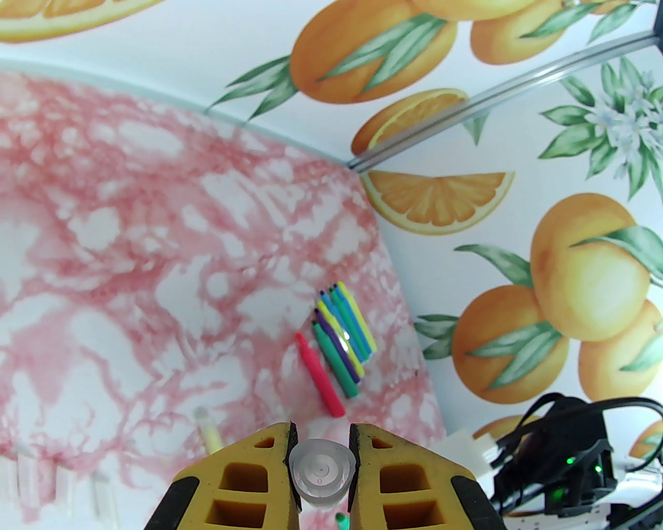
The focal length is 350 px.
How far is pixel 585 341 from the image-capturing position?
21.85 inches

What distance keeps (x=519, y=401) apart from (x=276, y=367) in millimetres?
583

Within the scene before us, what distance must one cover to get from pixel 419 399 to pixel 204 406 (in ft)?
1.565

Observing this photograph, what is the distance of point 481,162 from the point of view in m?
0.666

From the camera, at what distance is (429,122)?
2.269 ft

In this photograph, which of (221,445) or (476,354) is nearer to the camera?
(221,445)

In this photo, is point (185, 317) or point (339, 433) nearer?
point (185, 317)

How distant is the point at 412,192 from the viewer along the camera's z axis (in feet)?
2.472

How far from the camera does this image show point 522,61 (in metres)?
0.514

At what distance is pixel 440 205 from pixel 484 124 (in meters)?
0.212

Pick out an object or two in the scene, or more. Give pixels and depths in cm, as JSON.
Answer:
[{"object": "pale translucent pen cap", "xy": [322, 473], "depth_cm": 6.9}]

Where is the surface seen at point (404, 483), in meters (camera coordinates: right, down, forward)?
(0.020, 0.052, 0.071)

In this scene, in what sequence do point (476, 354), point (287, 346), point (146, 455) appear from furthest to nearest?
point (476, 354) → point (287, 346) → point (146, 455)

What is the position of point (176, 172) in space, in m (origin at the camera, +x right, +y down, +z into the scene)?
(-0.156, -0.101, 0.342)

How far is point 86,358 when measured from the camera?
0.668ft

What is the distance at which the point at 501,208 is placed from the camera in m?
0.650

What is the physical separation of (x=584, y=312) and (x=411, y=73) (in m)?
0.573

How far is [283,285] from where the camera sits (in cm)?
42.4
